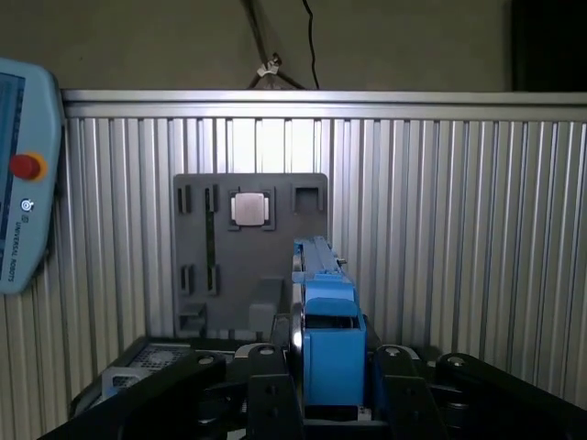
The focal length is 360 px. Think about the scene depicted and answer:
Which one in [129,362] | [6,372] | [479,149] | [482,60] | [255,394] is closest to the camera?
[255,394]

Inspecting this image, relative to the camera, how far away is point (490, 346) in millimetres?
503

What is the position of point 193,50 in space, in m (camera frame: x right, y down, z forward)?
(-0.338, -0.580, 1.202)

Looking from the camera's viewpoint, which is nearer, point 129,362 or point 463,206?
point 129,362

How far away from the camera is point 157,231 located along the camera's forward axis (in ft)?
1.618

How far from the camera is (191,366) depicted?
10.3 cm

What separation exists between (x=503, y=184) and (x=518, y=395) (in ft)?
1.507

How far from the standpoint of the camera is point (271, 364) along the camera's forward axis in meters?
0.105

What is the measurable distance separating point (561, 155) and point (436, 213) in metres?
0.183

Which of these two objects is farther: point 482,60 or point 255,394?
point 482,60

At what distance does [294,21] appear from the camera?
3.756 feet

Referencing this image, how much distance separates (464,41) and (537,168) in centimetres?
88.4

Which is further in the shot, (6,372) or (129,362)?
(6,372)

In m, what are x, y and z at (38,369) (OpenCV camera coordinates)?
(-0.370, 0.210, 0.517)

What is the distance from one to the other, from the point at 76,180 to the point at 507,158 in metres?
0.581

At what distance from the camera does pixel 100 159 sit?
48.4 cm

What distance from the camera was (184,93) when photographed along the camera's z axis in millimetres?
475

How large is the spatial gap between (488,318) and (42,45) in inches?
59.87

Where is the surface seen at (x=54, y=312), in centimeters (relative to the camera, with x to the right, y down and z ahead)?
(-33.9, 12.4, 50.7)

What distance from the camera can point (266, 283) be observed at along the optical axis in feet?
1.547

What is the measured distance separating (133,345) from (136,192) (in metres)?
0.203

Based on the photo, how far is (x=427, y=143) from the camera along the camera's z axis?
476 mm

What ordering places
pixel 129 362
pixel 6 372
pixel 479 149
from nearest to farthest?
1. pixel 129 362
2. pixel 479 149
3. pixel 6 372
